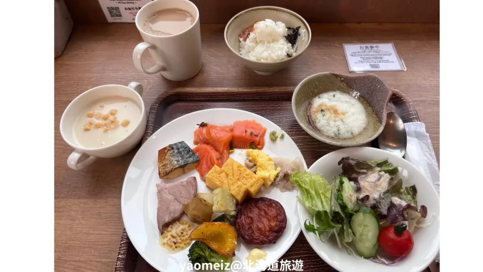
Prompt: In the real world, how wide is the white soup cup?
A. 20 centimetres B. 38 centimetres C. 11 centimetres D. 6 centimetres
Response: C

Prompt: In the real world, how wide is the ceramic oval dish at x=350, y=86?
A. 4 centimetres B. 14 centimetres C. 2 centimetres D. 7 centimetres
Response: B

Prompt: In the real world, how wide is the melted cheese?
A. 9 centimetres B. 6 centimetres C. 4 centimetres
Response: A

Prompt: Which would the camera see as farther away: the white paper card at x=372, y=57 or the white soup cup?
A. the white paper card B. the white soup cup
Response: A

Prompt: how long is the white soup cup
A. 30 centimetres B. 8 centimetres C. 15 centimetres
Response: C

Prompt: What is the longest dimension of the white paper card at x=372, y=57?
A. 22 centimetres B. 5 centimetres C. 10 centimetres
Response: C

